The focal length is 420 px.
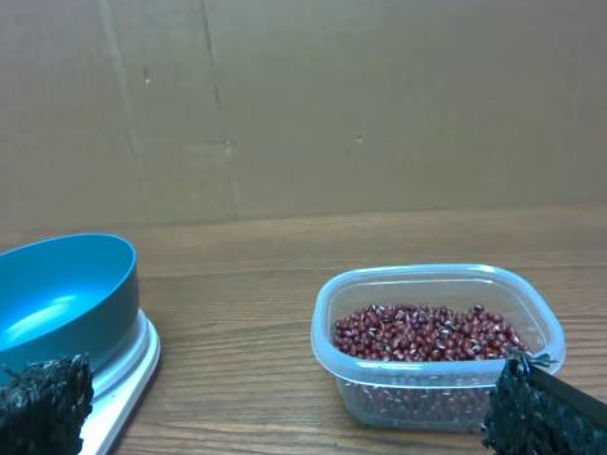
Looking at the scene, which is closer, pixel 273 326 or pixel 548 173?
pixel 273 326

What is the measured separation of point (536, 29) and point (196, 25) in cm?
42.4

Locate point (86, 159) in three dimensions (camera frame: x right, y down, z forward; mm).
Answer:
(-332, -105, 633)

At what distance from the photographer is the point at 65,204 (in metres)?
0.67

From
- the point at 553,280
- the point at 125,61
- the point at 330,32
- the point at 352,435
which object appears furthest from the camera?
the point at 125,61

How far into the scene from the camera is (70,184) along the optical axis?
655 mm

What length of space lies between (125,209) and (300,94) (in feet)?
1.10

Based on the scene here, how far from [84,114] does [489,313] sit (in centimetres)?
58.9

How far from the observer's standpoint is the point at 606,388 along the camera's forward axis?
1.005 ft

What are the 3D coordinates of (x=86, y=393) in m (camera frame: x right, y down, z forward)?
(-0.049, 0.037, 0.093)

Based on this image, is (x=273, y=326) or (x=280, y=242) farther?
(x=280, y=242)

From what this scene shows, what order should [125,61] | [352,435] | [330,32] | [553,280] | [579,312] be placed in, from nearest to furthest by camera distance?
[352,435], [579,312], [553,280], [330,32], [125,61]

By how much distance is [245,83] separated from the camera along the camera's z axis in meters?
0.57

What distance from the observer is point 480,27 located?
20.19 inches

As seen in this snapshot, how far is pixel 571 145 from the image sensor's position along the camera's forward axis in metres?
0.56

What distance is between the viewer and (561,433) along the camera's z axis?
7.4cm

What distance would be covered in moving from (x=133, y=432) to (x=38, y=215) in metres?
0.52

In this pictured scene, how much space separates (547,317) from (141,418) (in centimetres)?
30.3

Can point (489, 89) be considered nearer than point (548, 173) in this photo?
Yes

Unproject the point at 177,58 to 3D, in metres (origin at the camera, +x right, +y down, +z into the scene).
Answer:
(-0.171, -0.228, 0.560)

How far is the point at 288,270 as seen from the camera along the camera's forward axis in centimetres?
50.1

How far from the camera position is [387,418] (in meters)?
0.28

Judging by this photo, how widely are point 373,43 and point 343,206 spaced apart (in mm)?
228
